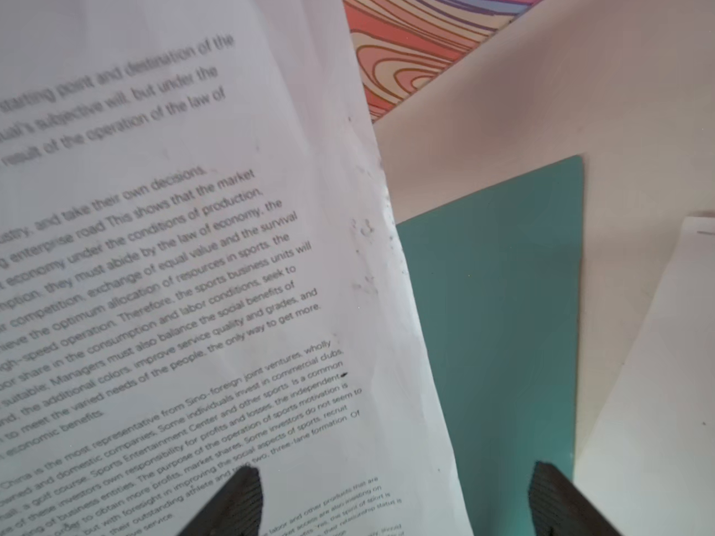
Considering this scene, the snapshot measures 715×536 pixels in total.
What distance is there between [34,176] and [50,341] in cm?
5.2

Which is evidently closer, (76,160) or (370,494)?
(76,160)

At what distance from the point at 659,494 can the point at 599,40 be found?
30.4cm

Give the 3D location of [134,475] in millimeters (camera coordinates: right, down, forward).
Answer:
(-87, 77, 153)

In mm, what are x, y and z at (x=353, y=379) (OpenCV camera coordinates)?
(-1, 45, 161)

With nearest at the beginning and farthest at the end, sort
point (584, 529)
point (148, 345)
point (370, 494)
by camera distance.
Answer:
point (584, 529)
point (148, 345)
point (370, 494)

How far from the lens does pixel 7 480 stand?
0.479 ft

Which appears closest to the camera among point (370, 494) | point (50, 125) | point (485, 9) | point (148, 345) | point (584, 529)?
point (584, 529)

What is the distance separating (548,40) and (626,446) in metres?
0.329

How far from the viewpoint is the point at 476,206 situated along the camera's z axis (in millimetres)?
329

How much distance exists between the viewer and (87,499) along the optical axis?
0.153 m

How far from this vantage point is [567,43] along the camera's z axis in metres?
0.314

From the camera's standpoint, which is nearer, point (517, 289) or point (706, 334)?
point (706, 334)

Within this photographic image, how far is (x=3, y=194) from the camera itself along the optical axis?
12.4 centimetres

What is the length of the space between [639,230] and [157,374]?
25.4 cm

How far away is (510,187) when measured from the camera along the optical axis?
30.3 centimetres

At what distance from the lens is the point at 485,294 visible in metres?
0.281

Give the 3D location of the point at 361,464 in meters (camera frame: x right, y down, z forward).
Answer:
(0.003, 0.085, 0.171)

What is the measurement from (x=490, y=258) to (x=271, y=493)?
21.5cm

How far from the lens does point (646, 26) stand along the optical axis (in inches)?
10.03

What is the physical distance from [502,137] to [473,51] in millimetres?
204

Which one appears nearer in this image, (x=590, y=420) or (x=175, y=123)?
(x=175, y=123)

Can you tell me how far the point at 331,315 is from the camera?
15.3cm
